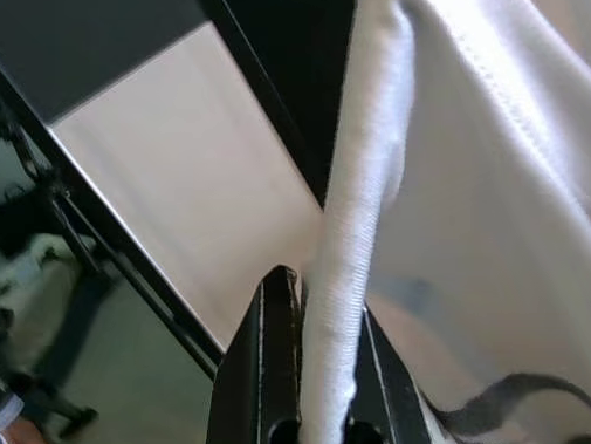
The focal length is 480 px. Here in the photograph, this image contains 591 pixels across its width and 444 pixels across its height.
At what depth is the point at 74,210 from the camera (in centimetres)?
81.2

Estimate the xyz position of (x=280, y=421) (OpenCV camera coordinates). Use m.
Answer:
(-0.002, 0.027, 0.064)

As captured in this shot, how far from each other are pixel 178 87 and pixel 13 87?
279 millimetres

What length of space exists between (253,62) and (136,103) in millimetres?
212

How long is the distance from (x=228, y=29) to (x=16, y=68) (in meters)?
0.363

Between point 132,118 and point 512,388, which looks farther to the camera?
point 132,118

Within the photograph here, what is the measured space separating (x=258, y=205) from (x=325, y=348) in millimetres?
819

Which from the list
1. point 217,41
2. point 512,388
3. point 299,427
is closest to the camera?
point 299,427

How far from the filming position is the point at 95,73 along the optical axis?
781mm

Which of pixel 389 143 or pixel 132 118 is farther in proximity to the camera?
pixel 132 118

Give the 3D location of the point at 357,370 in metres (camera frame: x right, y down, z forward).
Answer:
(0.009, 0.022, 0.073)

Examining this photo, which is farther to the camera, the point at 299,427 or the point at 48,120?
the point at 48,120

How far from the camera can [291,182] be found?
87.2 cm

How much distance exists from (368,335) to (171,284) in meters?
0.887

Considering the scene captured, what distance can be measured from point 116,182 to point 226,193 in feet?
0.653

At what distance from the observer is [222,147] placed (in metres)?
0.837

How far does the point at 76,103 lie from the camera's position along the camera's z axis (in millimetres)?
794

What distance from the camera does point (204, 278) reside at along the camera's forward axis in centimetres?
92.6

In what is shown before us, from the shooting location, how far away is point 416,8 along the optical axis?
71 millimetres

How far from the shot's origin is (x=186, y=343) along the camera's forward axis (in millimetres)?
976

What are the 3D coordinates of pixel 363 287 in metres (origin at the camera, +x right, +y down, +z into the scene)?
(0.010, 0.010, 0.071)

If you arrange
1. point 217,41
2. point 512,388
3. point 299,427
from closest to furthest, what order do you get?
point 299,427
point 512,388
point 217,41

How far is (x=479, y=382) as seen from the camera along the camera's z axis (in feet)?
0.385
